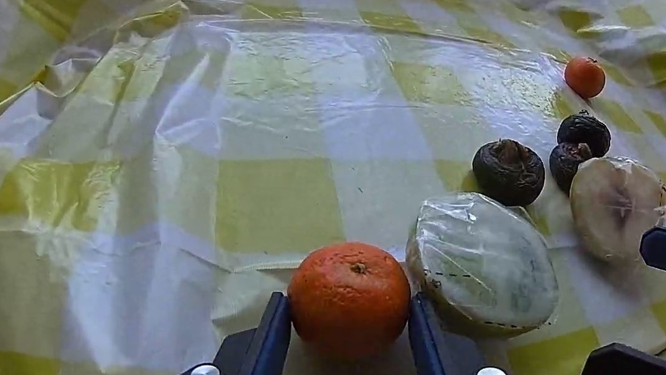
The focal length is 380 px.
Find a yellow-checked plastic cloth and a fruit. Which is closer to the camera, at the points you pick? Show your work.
Yellow-checked plastic cloth: at (202, 72), depth ≈ 22.7 cm
Fruit: at (350, 292), depth ≈ 11.0 cm
Comparison: 11.0 < 22.7
Closer: fruit
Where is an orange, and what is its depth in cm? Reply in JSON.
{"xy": [584, 74], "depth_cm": 30.7}
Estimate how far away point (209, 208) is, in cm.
15.8
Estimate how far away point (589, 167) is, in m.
0.19
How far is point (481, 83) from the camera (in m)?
0.29
